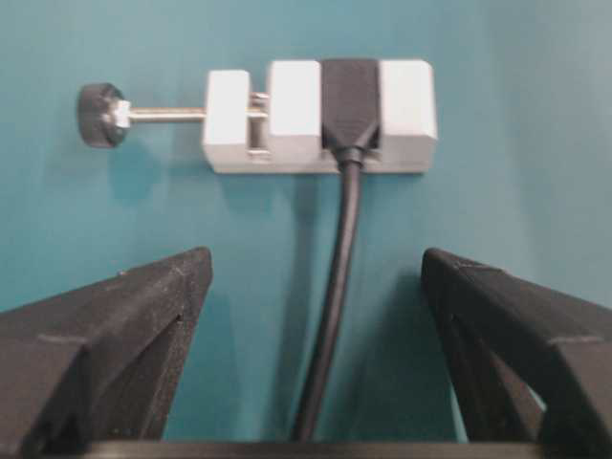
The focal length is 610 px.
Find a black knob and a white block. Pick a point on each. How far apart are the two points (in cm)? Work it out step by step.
Black knob: at (98, 98), depth ~ 17.7 cm
White block: at (228, 95), depth ~ 18.1 cm
Offset across the image ~ 3.7 cm
Depth offset = 18.1 - 17.7 = 0.4 cm
Straight-line distance = sqrt(offset across the image**2 + depth offset**2) = sqrt(3.7**2 + 0.4**2) = 3.7 cm
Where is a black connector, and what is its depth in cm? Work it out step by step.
Pixel: (349, 80)
Opposite edges: (327, 377), (353, 59)
Apparent size = sqrt((353 - 327)**2 + (377 - 59)**2) = 319 px
True size ~ 9.0 cm
Distance from the camera = focal length * true size / apparent size = 610 * 9.0 / 319 = 17.2 cm
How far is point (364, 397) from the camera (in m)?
0.164
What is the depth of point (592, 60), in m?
0.201
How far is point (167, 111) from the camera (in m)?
0.184
